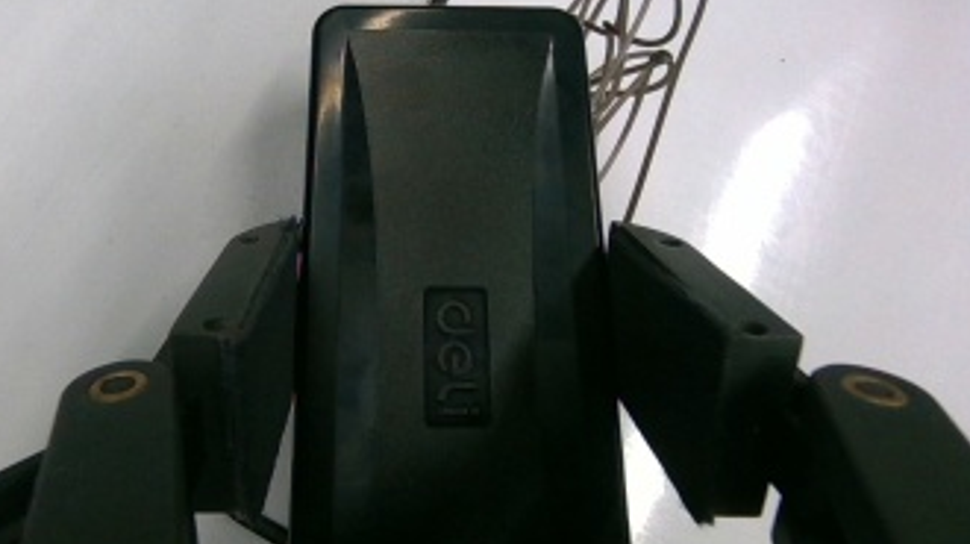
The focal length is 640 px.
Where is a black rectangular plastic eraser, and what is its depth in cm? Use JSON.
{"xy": [460, 463], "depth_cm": 7.9}
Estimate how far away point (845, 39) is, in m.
0.156
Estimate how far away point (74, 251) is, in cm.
13.8
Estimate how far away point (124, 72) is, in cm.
15.0
